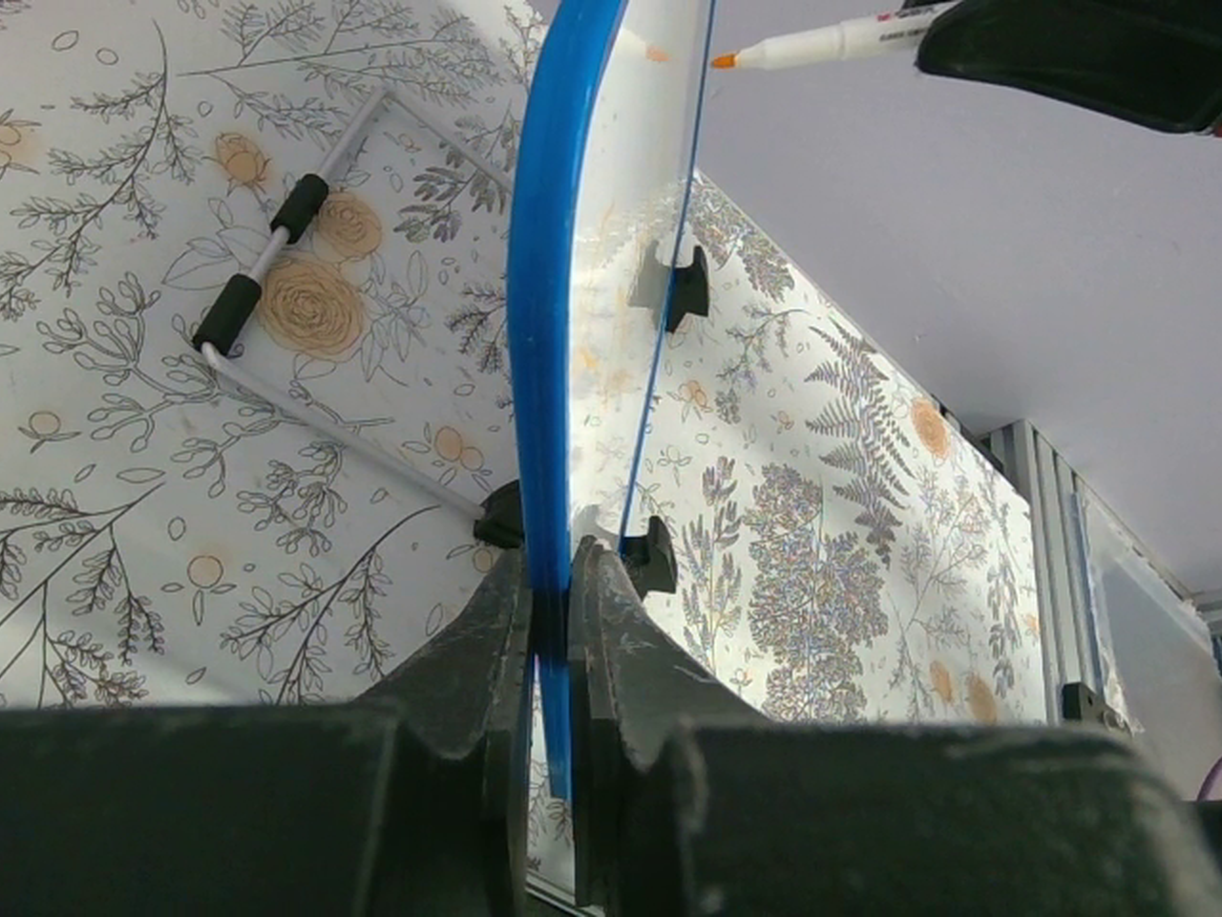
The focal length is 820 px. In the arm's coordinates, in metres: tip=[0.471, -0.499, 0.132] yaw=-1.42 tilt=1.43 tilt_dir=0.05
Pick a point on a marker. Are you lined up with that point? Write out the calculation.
Marker: pixel (791, 48)
Spot straight below the gripper: (324, 696)
Offset right in the image ≈ 0.047 m
Offset up in the image ≈ 0.152 m
Image right, in the arm's axes = (cos(yaw), sin(yaw)) = (cos(-1.42), sin(-1.42)) = (0.150, -0.989)
Image up, in the arm's axes = (-sin(yaw), cos(yaw)) = (0.989, 0.150)
Move = offset right × image right + offset up × image up = 0.047 × (0.150, -0.989) + 0.152 × (0.989, 0.150) = (0.157, -0.024) m
Goal = tip + move = (0.471, -0.499) + (0.157, -0.024) = (0.628, -0.523) m
Distance to move = √(0.157² + (-0.024)²) = 0.159 m
Lined up (within 0.02 m)? 0.159 ≥ 0.02, so no
